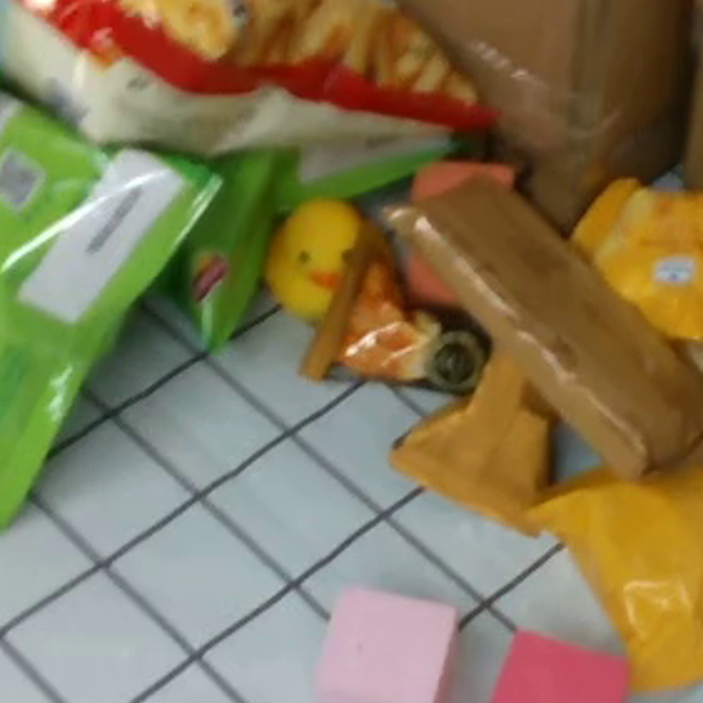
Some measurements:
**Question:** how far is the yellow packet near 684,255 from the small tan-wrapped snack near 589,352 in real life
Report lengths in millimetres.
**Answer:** about 50 mm

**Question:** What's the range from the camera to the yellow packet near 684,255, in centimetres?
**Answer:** about 49.2 cm

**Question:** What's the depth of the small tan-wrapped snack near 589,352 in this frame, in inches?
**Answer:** about 18.6 in

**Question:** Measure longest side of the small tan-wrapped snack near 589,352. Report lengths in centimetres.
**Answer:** about 11.8 cm

